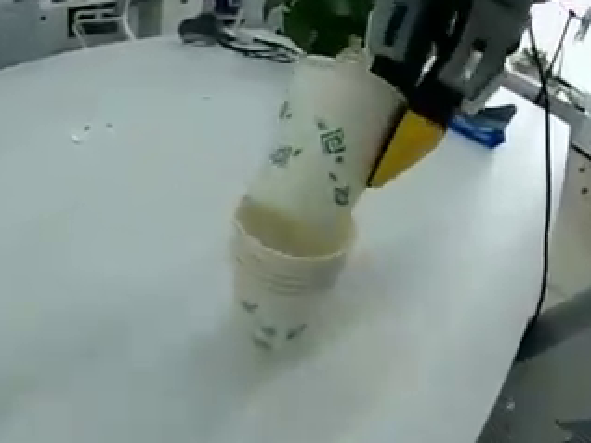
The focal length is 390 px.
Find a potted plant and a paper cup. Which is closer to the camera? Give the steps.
Potted plant: pixel (328, 6), depth ≈ 66.7 cm
Paper cup: pixel (341, 112), depth ≈ 17.8 cm
Depths: 17.8 < 66.7
Closer to the camera: paper cup
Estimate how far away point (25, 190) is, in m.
0.403
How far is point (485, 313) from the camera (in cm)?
35.3
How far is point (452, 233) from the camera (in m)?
0.447
